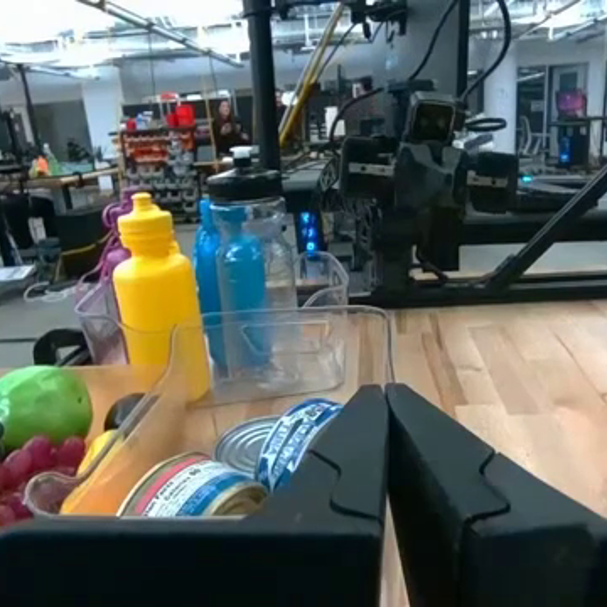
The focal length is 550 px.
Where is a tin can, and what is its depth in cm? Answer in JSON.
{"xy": [189, 488], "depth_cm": 26.2}
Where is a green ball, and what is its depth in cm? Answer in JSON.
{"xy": [36, 398], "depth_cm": 41.2}
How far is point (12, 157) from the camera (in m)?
4.185
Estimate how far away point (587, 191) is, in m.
0.703
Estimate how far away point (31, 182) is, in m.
4.315
